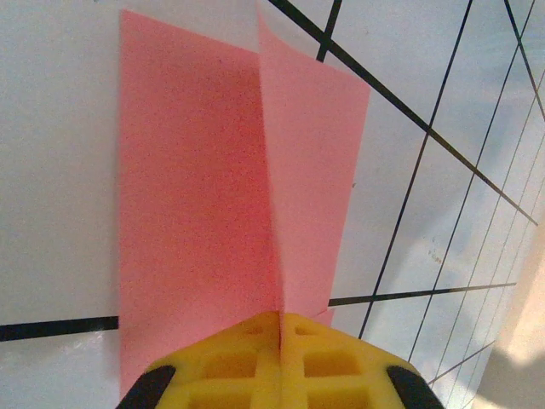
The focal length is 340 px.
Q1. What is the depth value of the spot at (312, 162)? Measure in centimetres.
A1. 12.7

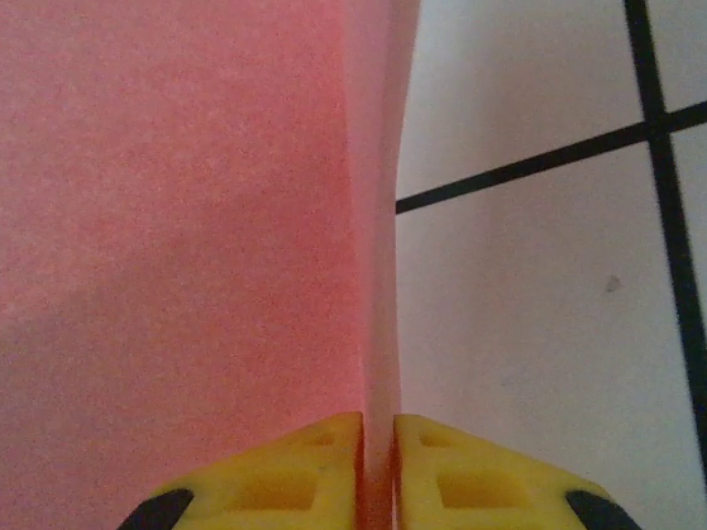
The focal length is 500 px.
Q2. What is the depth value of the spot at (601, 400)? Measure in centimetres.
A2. 9.4

